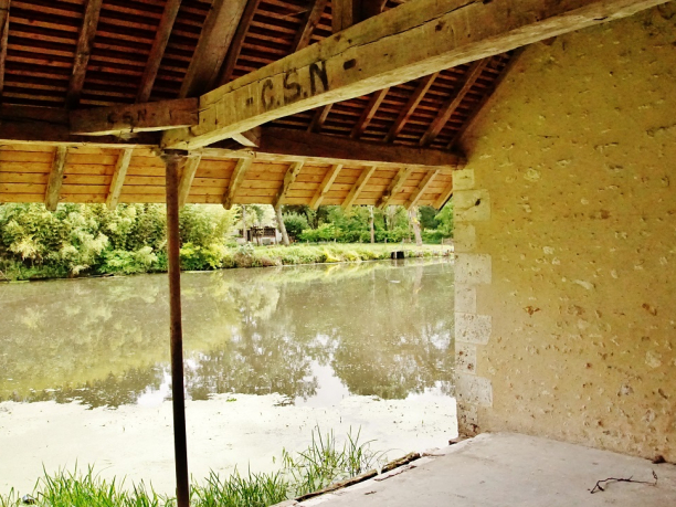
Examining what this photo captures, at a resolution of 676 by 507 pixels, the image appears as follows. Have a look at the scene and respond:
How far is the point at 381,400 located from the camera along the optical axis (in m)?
7.08

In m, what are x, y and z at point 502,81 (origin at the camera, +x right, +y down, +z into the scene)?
(1.14, -1.20, 3.97)

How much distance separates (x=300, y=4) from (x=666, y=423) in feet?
10.1

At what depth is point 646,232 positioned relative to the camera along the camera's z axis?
3.17 meters

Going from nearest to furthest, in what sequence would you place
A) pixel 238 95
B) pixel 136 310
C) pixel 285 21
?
1. pixel 238 95
2. pixel 285 21
3. pixel 136 310

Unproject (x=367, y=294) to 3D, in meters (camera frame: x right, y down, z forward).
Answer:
(0.78, 1.10, 15.15)

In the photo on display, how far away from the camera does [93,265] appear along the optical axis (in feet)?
62.1

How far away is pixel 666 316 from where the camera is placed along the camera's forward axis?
10.1 ft

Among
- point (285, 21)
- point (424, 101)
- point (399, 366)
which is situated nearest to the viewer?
point (285, 21)

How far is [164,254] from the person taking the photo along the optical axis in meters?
20.4

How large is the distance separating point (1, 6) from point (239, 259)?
1943 centimetres

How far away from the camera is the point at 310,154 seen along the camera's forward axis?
155 inches

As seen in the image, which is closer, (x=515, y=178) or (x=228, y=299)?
(x=515, y=178)

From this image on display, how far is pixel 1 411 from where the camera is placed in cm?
688

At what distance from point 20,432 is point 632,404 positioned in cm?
603

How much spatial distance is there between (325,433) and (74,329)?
7411 millimetres

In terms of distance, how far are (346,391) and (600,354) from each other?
455 cm

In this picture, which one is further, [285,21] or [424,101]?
[424,101]

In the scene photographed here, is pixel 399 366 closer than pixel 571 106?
No

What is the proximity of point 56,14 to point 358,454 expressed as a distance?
12.7ft

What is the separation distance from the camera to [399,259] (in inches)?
1022

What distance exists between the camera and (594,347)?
339 cm

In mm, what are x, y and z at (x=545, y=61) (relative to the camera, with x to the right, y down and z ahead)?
(1337, -1243, 3693)
